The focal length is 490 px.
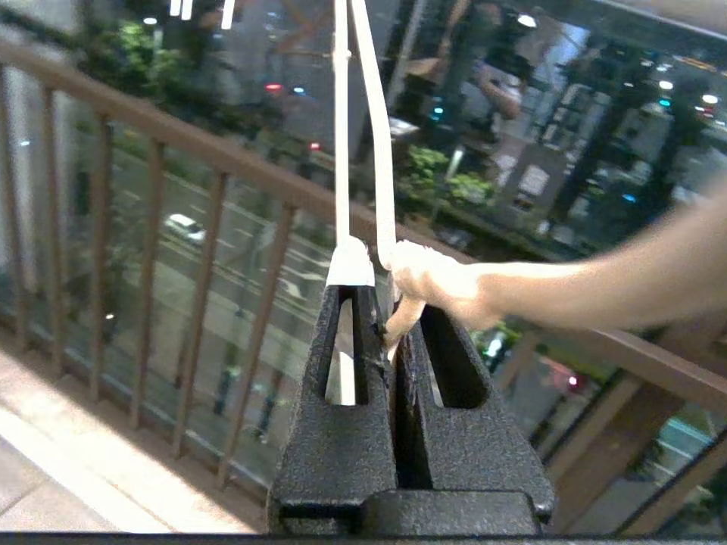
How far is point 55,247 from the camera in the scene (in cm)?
101.8

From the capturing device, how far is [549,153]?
59.0cm

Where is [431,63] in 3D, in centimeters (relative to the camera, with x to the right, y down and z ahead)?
(8.1, -25.6, 60.3)

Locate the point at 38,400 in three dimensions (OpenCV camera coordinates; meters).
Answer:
(-0.820, 0.321, 1.176)

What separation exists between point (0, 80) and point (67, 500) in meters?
1.051

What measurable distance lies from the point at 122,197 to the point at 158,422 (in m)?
0.565

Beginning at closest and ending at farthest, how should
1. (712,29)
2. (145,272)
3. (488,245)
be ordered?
1. (712,29)
2. (488,245)
3. (145,272)

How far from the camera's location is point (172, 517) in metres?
1.053

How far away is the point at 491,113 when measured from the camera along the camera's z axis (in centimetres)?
59.9

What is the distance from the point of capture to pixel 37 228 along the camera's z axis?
3.402ft

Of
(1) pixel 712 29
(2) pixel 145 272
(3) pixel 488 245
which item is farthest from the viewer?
(2) pixel 145 272

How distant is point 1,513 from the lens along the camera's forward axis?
119.1 cm

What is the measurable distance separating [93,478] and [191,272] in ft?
2.288

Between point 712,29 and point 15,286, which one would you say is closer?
point 712,29

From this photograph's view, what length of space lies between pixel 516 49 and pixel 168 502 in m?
1.107

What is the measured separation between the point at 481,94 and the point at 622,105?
15.3cm

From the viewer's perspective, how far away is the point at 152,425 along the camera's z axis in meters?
1.146

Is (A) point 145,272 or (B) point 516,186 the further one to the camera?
(A) point 145,272

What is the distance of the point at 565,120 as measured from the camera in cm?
57.0

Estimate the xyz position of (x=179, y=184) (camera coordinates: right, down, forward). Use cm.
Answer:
(-31.1, -14.8, 80.4)

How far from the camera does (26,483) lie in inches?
49.75

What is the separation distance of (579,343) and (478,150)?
0.876ft

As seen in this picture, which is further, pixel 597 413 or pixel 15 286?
pixel 15 286
